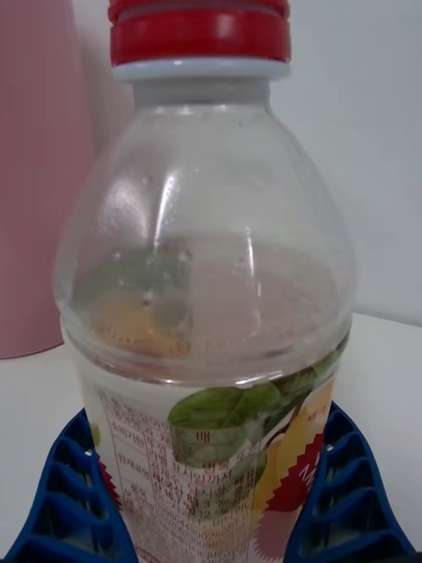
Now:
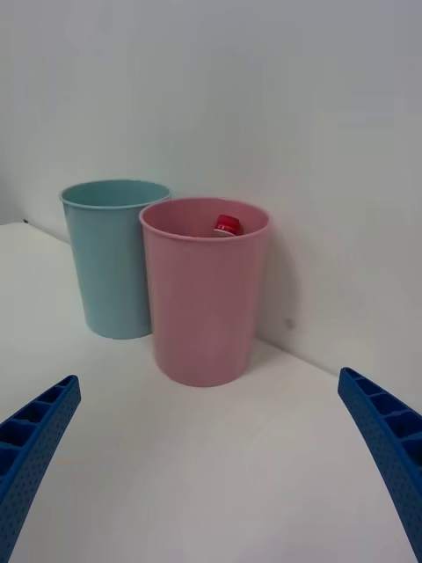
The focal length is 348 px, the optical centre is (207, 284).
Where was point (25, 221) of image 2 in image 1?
out of view
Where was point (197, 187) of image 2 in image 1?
out of view
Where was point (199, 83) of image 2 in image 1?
out of view
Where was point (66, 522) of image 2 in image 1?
out of view
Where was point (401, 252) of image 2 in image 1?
[328, 26]
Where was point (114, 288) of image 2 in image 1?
out of view
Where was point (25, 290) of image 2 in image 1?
out of view
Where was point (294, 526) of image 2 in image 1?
out of view
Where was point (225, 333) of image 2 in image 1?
[31, 243]
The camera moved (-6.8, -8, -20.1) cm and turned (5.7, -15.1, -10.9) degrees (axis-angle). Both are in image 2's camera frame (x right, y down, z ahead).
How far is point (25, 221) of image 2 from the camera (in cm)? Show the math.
Same point in image 1: out of view, so can't triangulate
Depth by eye ≈ 101.8 cm
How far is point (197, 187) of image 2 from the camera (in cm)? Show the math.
Same point in image 1: out of view, so can't triangulate
Depth by eye ≈ 54.2 cm
